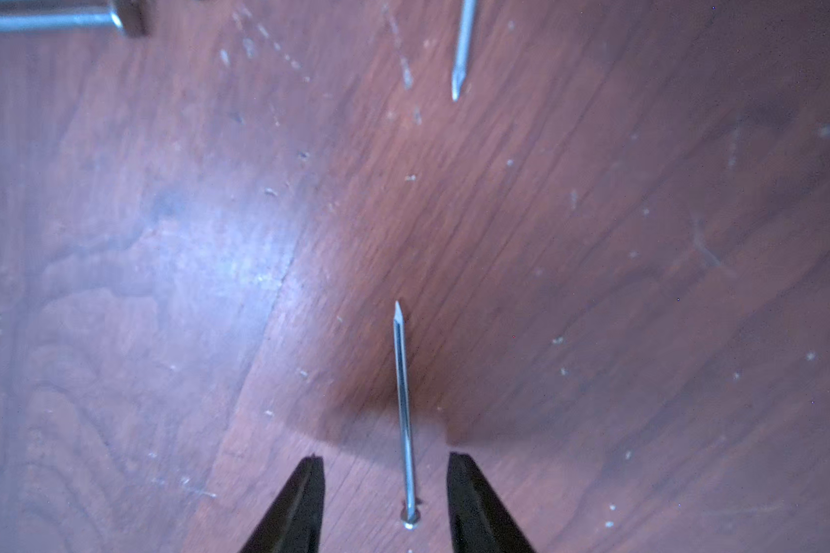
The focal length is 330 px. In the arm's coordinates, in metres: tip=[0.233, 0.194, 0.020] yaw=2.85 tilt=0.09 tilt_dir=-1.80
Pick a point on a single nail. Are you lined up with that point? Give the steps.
Single nail: pixel (404, 407)
Going straight down, the gripper lands at: (390, 445)
Offset right in the image ≈ 0.004 m
Offset up in the image ≈ 0.016 m
Image right, in the arm's axes = (cos(yaw), sin(yaw)) = (cos(2.85), sin(2.85)) = (-0.958, 0.287)
Image up, in the arm's axes = (-sin(yaw), cos(yaw)) = (-0.287, -0.958)
Move = offset right × image right + offset up × image up = 0.004 × (-0.958, 0.287) + 0.016 × (-0.287, -0.958) = (-0.008, -0.014) m
New position = tip + move = (0.233, 0.194) + (-0.008, -0.014) = (0.225, 0.180) m
Distance to move = √((-0.008)² + (-0.014)²) = 0.016 m
Lined up (within 0.02 m)? 0.016 < 0.02, so yes
